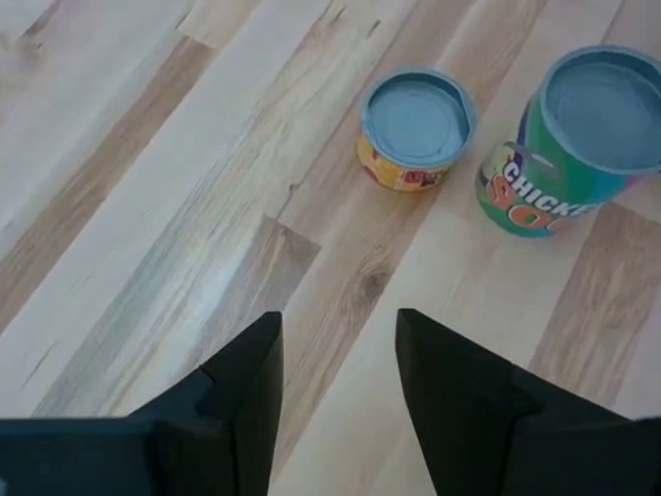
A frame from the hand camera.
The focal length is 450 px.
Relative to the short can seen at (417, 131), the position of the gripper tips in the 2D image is lower.
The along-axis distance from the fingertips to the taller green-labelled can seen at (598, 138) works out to 10.5 cm.
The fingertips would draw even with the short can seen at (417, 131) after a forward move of 16.6 cm.
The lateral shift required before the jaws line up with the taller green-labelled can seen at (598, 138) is 12.2 cm to the right.
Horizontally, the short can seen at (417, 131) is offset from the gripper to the right.
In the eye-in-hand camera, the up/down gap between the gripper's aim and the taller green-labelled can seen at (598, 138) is 3.6 cm up.
